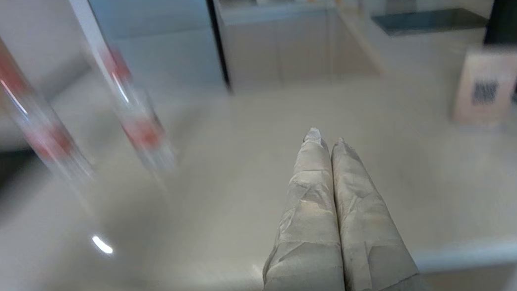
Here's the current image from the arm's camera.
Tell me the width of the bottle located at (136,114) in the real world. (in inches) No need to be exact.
My estimate is 2 in.
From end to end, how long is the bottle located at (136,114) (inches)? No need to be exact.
Around 8 in, longest side.
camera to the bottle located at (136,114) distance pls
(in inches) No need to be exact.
Roughly 21 in.
